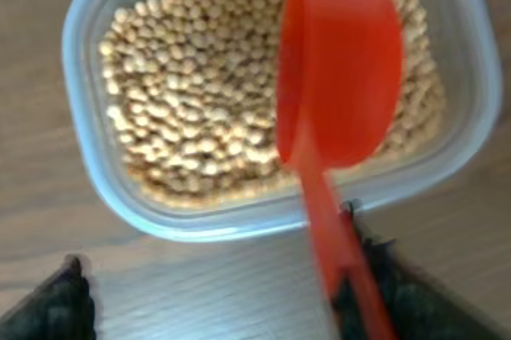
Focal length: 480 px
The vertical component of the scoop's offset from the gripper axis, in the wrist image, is 1.5 inches up.
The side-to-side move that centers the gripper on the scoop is 1.6 inches to the right.
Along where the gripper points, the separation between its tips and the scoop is 3.2 inches.
